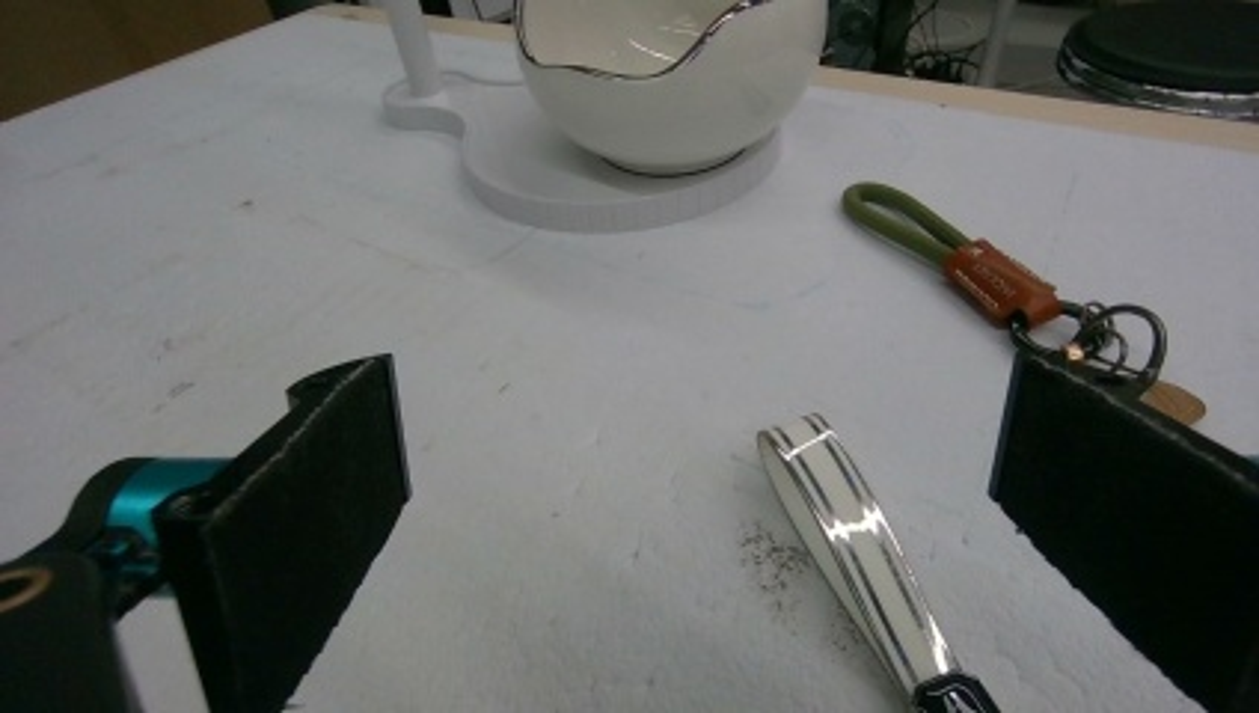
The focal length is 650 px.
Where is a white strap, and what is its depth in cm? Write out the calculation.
Position in the image: (853, 557)
Edge pixels: (837, 596), (901, 559)
Span in pixels = √((901 - 837)² + (596 - 559)²) = 74 px
Actual span ≈ 1.8 cm
Depth = focal length × actual span / span in pixels = 650 × 1.8 / 74 = 15.8 cm
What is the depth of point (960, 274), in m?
0.233
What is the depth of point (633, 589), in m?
0.168
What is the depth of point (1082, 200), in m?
0.274
